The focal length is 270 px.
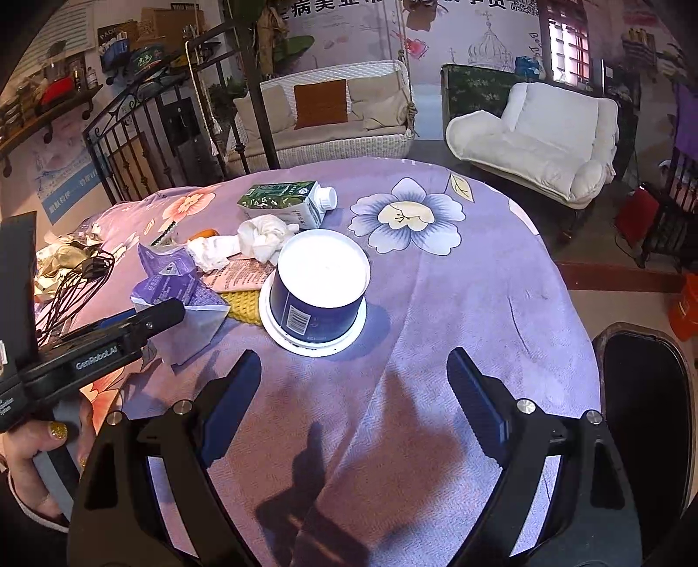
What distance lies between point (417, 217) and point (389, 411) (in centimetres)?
22.5

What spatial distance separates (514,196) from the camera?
1226 millimetres

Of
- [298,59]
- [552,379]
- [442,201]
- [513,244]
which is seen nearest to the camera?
[552,379]

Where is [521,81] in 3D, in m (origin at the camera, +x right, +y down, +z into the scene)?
(1.242, -1.497, 1.274)

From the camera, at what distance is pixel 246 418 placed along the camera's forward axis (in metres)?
0.158

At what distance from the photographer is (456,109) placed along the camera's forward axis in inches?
64.05

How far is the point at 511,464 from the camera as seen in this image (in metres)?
0.048

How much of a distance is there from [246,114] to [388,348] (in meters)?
1.889

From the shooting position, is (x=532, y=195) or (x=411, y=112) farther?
(x=532, y=195)

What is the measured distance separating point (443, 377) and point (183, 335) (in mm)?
200

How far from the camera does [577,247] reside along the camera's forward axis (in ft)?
3.014

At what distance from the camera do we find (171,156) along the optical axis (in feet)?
3.182

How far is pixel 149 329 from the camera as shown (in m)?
0.134

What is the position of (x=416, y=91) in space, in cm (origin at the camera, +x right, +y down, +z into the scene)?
(55.6, -170.4, 190.9)

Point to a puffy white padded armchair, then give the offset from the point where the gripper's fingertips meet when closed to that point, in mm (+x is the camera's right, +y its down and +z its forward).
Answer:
(537, 140), offset (1026, -837, 963)

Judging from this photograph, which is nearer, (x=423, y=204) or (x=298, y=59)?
(x=423, y=204)

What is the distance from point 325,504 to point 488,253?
0.256m

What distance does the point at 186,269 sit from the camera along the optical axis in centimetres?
21.9
